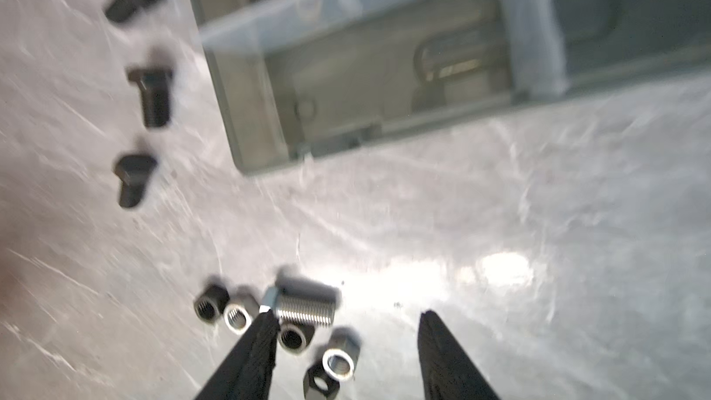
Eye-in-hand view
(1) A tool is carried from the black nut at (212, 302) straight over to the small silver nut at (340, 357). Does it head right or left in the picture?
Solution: right
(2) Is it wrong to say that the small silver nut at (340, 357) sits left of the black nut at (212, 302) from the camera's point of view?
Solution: yes
